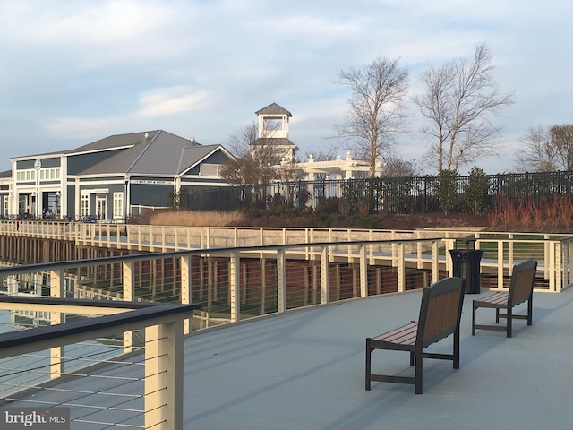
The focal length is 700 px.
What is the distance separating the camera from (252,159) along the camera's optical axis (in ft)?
181

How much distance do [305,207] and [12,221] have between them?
28.9 metres

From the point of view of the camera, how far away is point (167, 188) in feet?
215

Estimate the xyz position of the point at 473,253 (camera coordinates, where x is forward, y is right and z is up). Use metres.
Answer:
(14.30, 3.79, -0.79)

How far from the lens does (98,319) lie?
328 cm

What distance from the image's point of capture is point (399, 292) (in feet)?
47.2

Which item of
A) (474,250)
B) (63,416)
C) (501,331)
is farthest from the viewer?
(474,250)

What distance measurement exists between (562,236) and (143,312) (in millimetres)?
22929

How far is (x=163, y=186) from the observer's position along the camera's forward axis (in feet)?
214

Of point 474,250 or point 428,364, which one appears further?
point 474,250

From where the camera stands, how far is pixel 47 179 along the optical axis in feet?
233

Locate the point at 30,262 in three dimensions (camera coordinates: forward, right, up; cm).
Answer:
(5272, -1914, -352)

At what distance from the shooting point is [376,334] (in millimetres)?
9383

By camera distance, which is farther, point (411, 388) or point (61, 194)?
point (61, 194)

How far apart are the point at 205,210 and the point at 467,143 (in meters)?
18.4

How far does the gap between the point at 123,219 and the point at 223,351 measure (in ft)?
171

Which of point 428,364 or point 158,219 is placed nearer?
point 428,364

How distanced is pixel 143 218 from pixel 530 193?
27.8 m

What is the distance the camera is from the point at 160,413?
3.62 m

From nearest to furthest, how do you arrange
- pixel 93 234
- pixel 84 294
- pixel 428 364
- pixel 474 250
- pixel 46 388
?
pixel 46 388 → pixel 428 364 → pixel 474 250 → pixel 84 294 → pixel 93 234

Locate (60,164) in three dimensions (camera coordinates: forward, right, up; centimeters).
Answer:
(6888, -2212, 495)

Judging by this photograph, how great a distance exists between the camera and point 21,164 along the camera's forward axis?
74.9 metres

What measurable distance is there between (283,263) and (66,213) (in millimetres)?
61315
